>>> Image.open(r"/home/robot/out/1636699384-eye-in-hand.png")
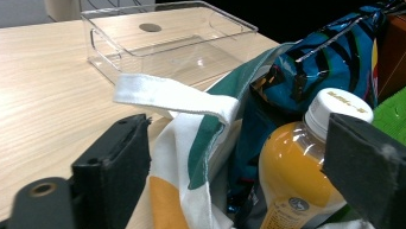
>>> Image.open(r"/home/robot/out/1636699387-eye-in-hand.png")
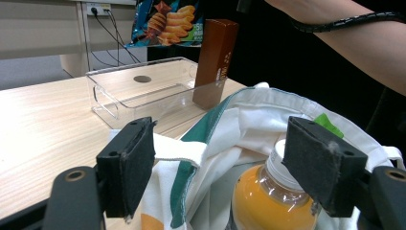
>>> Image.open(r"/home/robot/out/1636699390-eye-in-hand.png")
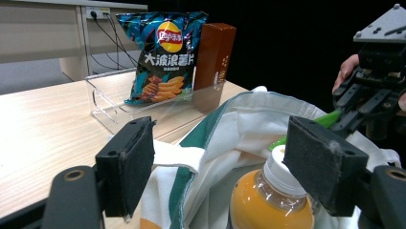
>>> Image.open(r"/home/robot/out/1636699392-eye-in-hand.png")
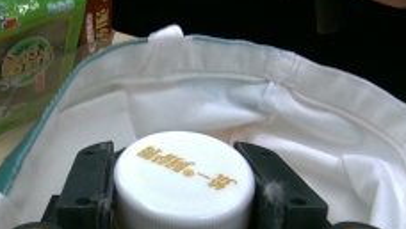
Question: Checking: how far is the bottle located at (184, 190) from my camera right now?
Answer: The depth is 0.079 m.

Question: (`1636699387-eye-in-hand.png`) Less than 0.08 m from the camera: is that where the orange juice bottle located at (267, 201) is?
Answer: no

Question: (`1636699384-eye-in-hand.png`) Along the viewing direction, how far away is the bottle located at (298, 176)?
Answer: Depth: 0.143 m.

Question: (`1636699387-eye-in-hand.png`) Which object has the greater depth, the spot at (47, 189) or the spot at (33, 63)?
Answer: The spot at (33, 63) is deeper.

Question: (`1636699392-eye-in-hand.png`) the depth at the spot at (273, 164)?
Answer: It's 0.096 m away.

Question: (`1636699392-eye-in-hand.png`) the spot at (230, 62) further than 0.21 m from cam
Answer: yes

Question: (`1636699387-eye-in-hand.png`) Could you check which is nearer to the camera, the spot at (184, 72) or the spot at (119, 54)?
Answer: The spot at (184, 72) is closer to the camera.

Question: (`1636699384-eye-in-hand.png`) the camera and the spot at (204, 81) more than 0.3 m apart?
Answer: yes

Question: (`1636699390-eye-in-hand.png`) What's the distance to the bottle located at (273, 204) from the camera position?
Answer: Looks like 0.137 m.

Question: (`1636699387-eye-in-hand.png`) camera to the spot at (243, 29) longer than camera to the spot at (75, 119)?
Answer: yes

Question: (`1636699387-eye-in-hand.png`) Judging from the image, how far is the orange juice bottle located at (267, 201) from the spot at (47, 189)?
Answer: Approximately 0.265 m.

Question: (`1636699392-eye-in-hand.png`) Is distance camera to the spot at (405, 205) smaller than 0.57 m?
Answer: yes

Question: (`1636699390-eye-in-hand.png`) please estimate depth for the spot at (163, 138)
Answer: About 0.383 m.

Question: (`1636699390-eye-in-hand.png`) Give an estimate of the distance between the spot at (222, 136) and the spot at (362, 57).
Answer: Somewhere around 0.201 m.

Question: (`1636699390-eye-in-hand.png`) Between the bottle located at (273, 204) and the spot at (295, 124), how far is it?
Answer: About 0.073 m, straight-line.

